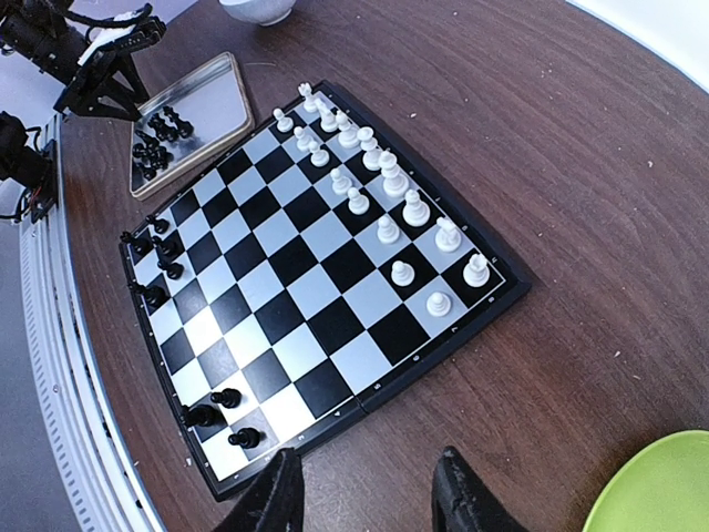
(1) Left or right of the claw is the black pawn near (x=247, y=438)? Format: JSON
Solution: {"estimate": "left"}
(2) how far in front of the tool tip is the board near (x=286, y=313), along the approach
Give it in centimeters. A rough figure will do. Format: JSON
Solution: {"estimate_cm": 17}
(3) If the end effector wanted to touch the green plate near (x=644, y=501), how should it shift along each of its own axes, in centimeters? A rough figure will do. Format: JSON Use signs: + is right and up and forward.
Solution: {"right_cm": 19, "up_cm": -13, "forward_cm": 3}
(4) What's the remaining forward stroke to the black pawn near (x=247, y=438), in centimeters? A rough figure will do. Format: JSON
Solution: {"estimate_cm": 11}
(5) Please say if the board near (x=286, y=313) is on the left or right of the tool. Format: JSON
Solution: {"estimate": "left"}
